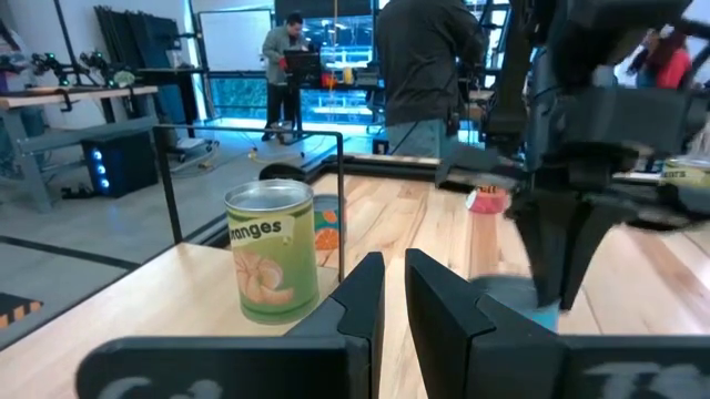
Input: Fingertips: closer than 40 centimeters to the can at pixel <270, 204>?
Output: yes
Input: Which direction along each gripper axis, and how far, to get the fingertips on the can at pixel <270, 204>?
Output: left by 7.7 centimeters, down by 3.7 centimeters, forward by 15.6 centimeters
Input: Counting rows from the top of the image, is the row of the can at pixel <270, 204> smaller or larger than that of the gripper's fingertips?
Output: smaller
